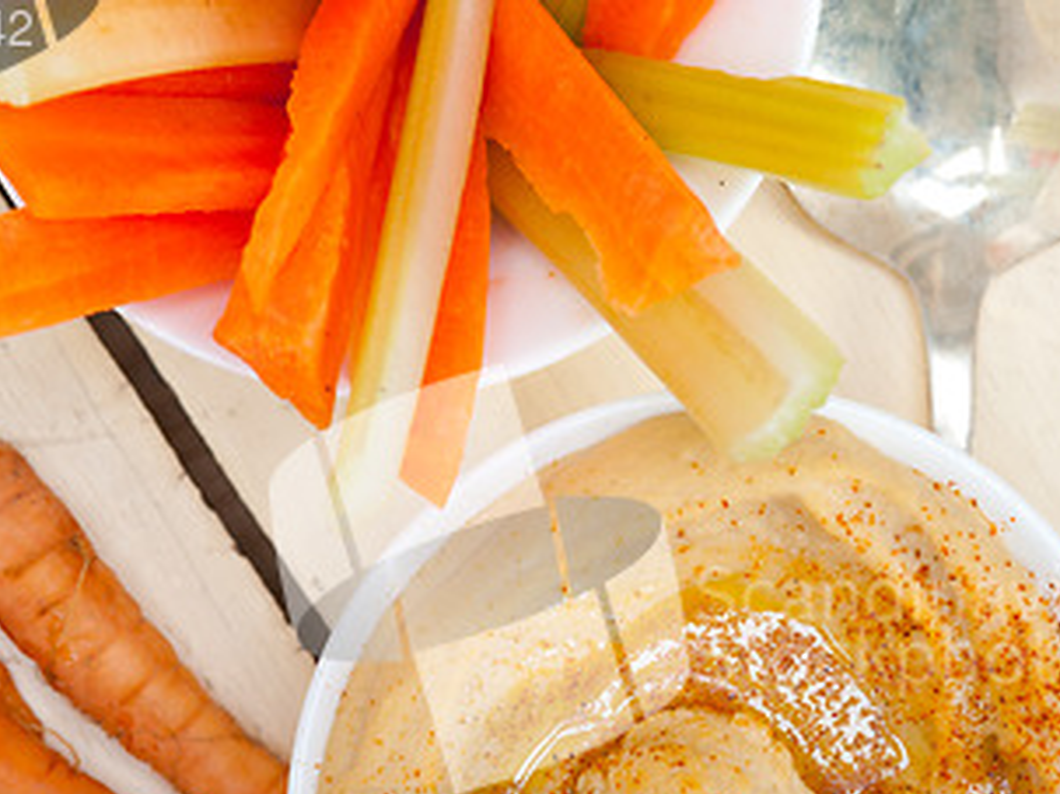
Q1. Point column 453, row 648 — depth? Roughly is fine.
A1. 33 cm

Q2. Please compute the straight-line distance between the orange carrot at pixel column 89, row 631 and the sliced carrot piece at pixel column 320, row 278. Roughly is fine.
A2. 9 cm

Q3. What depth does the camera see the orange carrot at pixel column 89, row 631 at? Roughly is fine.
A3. 37 cm

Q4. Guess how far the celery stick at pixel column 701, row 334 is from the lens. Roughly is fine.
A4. 32 cm

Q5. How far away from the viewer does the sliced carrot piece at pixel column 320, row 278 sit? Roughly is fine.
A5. 31 cm

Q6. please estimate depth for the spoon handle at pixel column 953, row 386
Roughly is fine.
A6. 37 cm

